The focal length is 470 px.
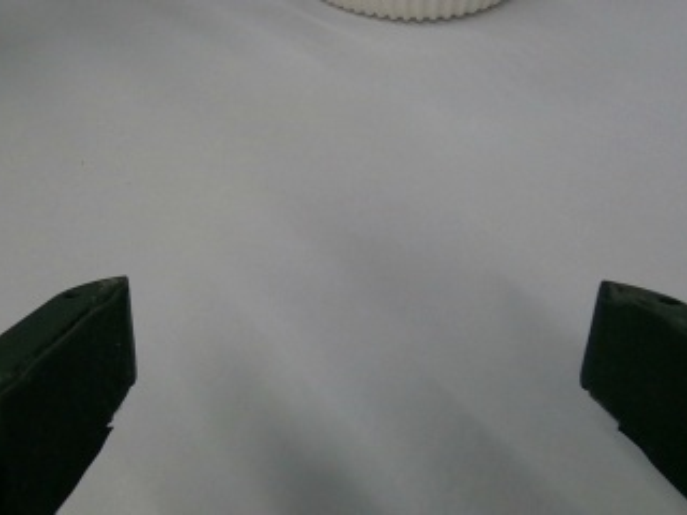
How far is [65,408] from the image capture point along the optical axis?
0.064m

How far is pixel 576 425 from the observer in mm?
122

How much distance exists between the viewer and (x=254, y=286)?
0.155 metres

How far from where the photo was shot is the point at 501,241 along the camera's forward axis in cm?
16.0

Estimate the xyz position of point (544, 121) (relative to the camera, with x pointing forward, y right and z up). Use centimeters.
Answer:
(19.7, 8.2, 5.6)

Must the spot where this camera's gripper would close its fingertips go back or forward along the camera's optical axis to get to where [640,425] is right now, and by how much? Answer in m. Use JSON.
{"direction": "back", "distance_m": 0.031}

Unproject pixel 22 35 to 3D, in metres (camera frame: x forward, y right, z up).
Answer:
(0.284, -0.207, 0.143)

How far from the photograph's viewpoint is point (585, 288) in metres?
0.147

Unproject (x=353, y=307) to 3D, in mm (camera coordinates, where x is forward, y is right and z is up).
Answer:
(148, 3, -16)

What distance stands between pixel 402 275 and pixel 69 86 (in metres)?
0.213

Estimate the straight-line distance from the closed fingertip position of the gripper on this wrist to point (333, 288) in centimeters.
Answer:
4.0

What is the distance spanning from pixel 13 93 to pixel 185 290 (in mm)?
184

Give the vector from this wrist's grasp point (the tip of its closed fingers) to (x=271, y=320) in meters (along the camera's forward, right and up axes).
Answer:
(0.034, -0.024, -0.013)

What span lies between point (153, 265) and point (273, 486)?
8.8 centimetres

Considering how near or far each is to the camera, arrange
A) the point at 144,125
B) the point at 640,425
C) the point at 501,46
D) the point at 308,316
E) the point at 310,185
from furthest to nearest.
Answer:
the point at 501,46, the point at 144,125, the point at 310,185, the point at 308,316, the point at 640,425

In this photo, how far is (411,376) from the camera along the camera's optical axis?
133 millimetres

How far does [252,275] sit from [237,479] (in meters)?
0.065

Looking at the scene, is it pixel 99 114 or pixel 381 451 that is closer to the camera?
pixel 381 451

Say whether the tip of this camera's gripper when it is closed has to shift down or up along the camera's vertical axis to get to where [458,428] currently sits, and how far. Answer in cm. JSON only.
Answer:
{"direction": "down", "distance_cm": 3.8}

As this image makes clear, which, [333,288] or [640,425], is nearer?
[640,425]

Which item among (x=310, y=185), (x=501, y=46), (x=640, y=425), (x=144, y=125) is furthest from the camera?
(x=501, y=46)

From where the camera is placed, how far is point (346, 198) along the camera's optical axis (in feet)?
0.580

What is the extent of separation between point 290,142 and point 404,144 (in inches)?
1.89

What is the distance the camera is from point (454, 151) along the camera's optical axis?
0.190m

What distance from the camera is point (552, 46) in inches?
9.13

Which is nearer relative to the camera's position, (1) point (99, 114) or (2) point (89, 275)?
(2) point (89, 275)
